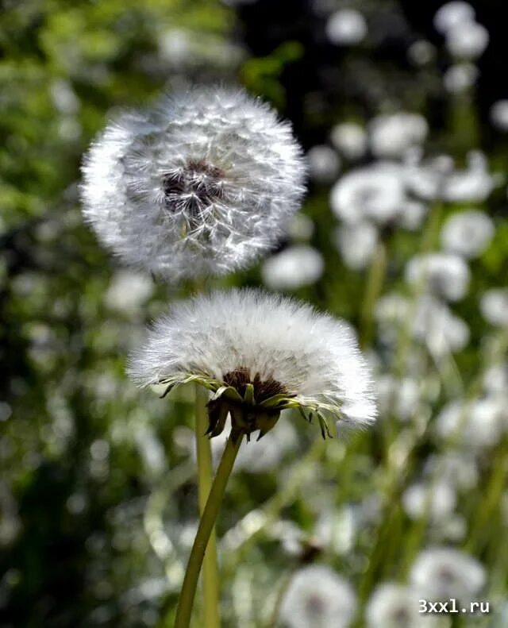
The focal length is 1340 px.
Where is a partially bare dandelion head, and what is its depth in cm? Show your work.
Location: (193, 183)
Endpoints: (83, 209), (301, 158)
Apparent size = √((301 − 83)² + (209 − 158)²) = 224 px
Real size ≈ 4.3 cm
Distance from the camera = focal length × real size ÷ apparent size = 1340 × 4.3 ÷ 224 = 25.7 cm
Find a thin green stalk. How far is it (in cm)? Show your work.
Location: (372, 292)
Endpoints: (363, 347), (382, 242)
Apparent size = √((382 − 363)² + (347 − 242)²) = 107 px
Real size ≈ 3.9 cm
Distance from the camera = focal length × real size ÷ apparent size = 1340 × 3.9 ÷ 107 = 48.8 cm
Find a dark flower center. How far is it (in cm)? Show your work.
Location: (193, 187)
Endpoints: (165, 199), (224, 174)
Apparent size = √((224 − 165)² + (199 − 174)²) = 64 px
Real size ≈ 1.2 cm
Distance from the camera = focal length × real size ÷ apparent size = 1340 × 1.2 ÷ 64 = 25.1 cm
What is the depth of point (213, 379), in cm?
21.9
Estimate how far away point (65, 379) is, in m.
0.64
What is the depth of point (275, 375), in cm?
21.8
